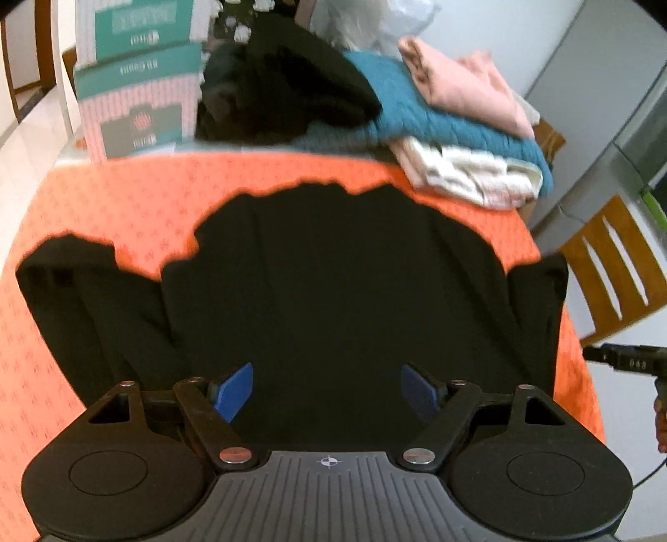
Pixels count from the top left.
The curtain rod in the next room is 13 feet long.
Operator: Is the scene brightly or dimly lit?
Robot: The scene is brightly lit.
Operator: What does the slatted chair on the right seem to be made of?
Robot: It seems to be made of wood.
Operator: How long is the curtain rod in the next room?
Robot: 13 feet
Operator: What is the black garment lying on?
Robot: It is spread out on a table covered with an orange patterned cloth.
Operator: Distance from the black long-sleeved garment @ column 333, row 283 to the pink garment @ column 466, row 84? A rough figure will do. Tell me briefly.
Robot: Roughly 0.36 m in a straight line.
